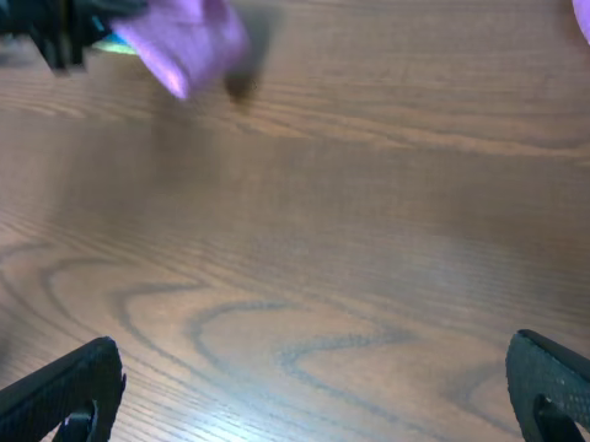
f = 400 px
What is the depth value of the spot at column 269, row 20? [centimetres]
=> The spot at column 269, row 20 sits about 53.7 centimetres away.
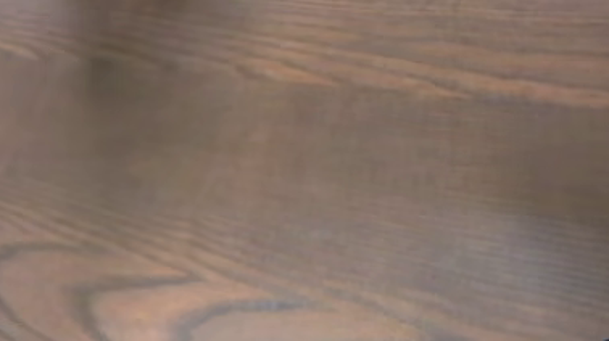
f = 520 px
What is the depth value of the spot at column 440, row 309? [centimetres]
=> The spot at column 440, row 309 sits about 32.9 centimetres away.
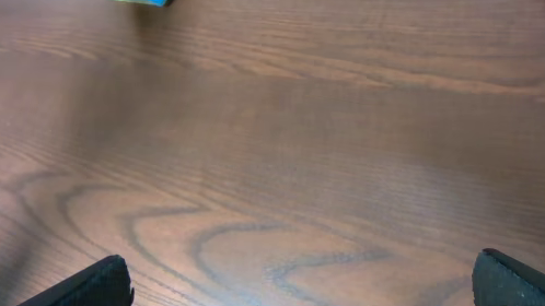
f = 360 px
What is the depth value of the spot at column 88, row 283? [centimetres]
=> The spot at column 88, row 283 sits about 8.0 centimetres away.
